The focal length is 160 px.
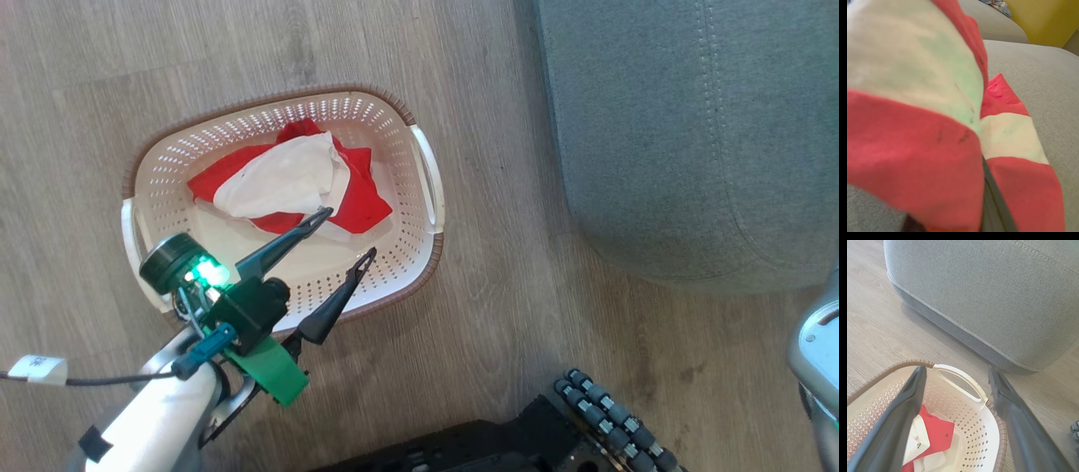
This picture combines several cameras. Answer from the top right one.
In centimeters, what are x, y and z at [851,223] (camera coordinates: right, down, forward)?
(-7.3, 7.0, 10.0)

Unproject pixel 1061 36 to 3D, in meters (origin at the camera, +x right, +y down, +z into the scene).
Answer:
(0.458, -0.371, 0.748)

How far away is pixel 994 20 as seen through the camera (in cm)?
60.4

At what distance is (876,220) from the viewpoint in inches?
4.13

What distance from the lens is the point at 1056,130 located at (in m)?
0.21

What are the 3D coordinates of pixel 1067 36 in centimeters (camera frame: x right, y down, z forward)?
(48.6, -37.3, 74.7)

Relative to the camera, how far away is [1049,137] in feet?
0.65

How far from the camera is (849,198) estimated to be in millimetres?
108

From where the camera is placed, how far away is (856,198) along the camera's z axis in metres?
0.11

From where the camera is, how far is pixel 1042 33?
0.76m

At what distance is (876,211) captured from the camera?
0.11 metres

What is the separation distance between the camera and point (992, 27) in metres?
0.55
